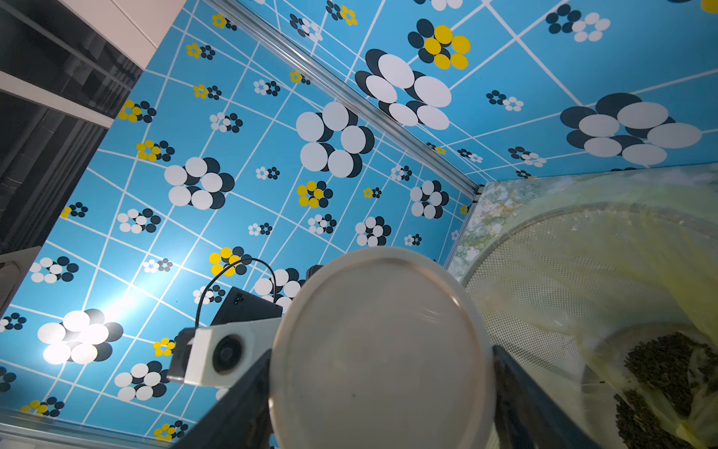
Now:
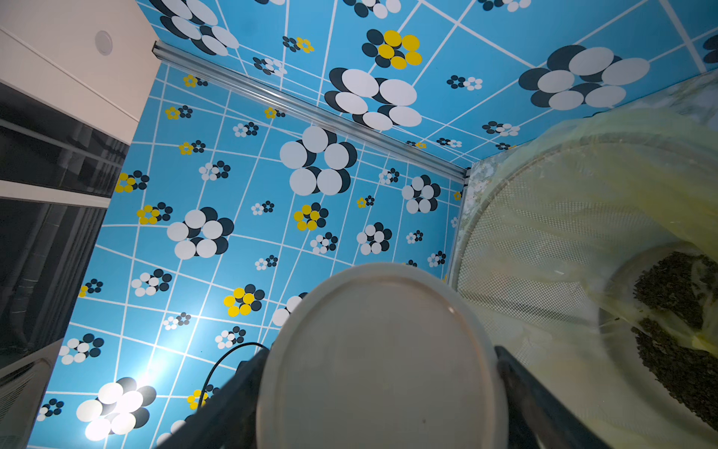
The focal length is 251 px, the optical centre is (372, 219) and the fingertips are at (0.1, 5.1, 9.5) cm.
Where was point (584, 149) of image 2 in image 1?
[632, 216]
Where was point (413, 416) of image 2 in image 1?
out of view
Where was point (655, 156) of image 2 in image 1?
[715, 250]
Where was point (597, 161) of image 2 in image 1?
[641, 232]
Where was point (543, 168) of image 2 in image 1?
[578, 222]
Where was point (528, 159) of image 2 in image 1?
[564, 207]
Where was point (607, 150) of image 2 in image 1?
[658, 226]
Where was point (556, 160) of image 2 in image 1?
[595, 218]
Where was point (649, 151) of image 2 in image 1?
[712, 244]
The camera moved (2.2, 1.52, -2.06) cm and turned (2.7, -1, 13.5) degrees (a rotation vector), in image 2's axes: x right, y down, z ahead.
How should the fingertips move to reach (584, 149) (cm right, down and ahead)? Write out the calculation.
In image 1: (632, 216)
Lens distortion: small
With the camera's turn undone = (632, 216) rotated by (-2.7, 1, -13.5) degrees = (633, 166)
Disparity in x = 633 − 584 = 49 px
Pixels from centre = 633 − 372 = 261 px
Depth = (focal length × move right − pixels from centre × move ahead) / disparity = (251 × 2.2 − 261 × (-2.06)) / 49 = (552.2 − (-537.66)) / 49 = 1089.86 / 49 = 22.2 cm
Right of the camera ≈ 18.7 cm
Down from the camera ≈ -5.8 cm
From the fingertips = (right, down, depth) − fingertips = (18.7, -5.8, 22.2) − (0.1, 5.1, 9.5) = (18.6, -10.9, 12.7) cm
Between the fingers? no
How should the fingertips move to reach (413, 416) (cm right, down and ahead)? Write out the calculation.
In image 1: out of view, so can't triangulate
Depth ≈ 8.0 cm
Right of the camera ≈ 1.3 cm
Down from the camera ≈ 5.9 cm
From the fingertips = (right, down, depth) − fingertips = (1.3, 5.9, 8.0) − (0.1, 5.1, 9.5) = (1.2, 0.8, -1.5) cm
Between the fingers? yes
